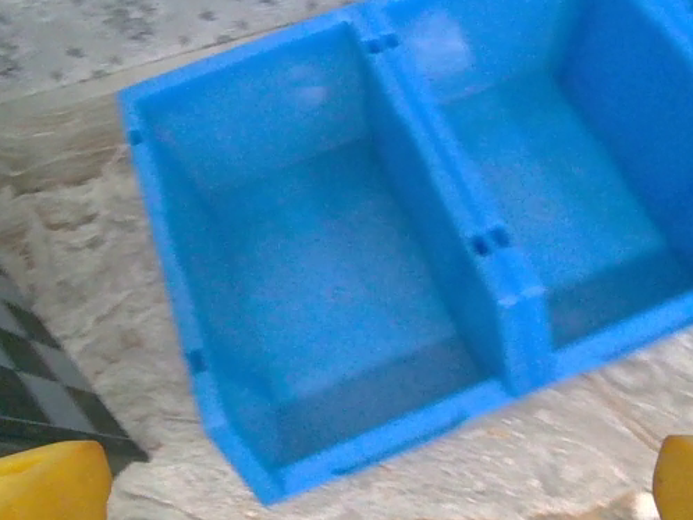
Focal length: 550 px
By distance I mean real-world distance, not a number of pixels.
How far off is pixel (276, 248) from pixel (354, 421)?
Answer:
132 millimeters
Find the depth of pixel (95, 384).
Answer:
372 millimeters
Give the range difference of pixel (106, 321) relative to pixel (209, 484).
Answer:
51 millimeters
